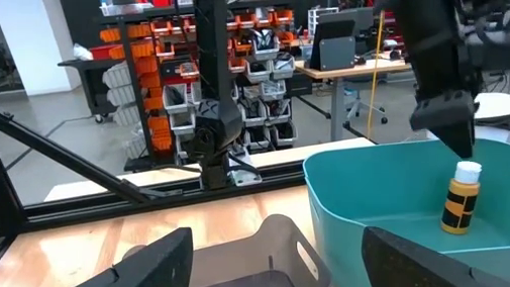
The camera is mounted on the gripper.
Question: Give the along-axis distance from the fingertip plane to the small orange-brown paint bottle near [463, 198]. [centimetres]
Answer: 29.5 centimetres

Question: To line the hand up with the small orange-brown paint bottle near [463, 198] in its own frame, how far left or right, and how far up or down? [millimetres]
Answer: Right: 275 millimetres; down: 114 millimetres

